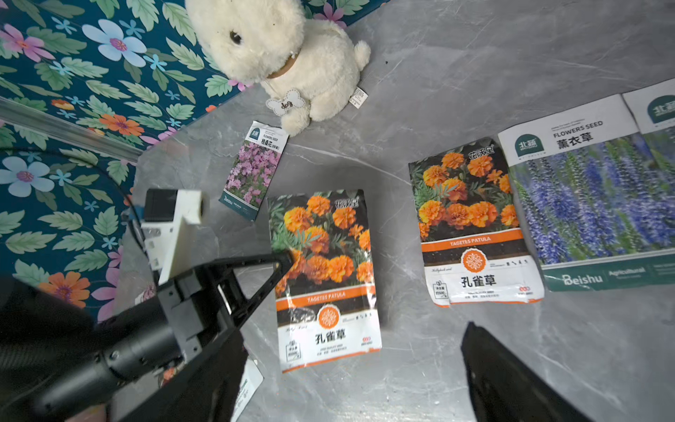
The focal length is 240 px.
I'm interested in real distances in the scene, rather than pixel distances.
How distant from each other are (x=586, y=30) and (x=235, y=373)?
1.418 ft

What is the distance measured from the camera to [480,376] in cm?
8.7

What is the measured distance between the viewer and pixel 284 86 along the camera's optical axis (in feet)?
1.091

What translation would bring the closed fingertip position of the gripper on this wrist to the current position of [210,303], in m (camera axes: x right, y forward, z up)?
(-0.117, 0.106, -0.027)

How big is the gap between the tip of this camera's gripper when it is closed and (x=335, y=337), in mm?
167

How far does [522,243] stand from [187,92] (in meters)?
0.699

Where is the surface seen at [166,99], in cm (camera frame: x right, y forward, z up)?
(-43.3, 56.7, 23.9)

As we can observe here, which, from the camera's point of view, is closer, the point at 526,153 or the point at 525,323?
the point at 525,323

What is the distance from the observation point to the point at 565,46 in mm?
270

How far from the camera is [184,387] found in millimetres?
71

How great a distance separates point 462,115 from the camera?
30.7 cm

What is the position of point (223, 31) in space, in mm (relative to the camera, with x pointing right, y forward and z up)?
(-131, 251, 173)

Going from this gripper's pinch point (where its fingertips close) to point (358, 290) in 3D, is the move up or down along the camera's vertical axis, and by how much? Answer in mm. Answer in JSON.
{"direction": "down", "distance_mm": 33}

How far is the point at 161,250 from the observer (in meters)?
0.211

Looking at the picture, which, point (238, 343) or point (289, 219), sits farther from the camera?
point (289, 219)

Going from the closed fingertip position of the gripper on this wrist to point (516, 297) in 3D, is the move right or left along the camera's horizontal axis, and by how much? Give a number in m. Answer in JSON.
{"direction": "right", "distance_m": 0.170}

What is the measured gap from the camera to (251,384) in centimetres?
36.1

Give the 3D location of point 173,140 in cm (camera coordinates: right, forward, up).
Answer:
(-47.3, 64.6, 16.9)

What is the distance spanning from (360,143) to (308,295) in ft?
0.733

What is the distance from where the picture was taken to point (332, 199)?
26.2 centimetres

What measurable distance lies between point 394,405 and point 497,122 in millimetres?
333

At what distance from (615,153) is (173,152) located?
84.8 centimetres

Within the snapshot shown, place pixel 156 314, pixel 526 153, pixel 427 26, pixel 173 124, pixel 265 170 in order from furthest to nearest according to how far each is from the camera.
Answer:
pixel 173 124 > pixel 265 170 > pixel 427 26 > pixel 526 153 > pixel 156 314

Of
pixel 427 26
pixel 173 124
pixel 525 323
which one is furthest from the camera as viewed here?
pixel 173 124

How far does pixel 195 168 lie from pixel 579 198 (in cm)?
68.9

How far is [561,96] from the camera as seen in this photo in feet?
0.858
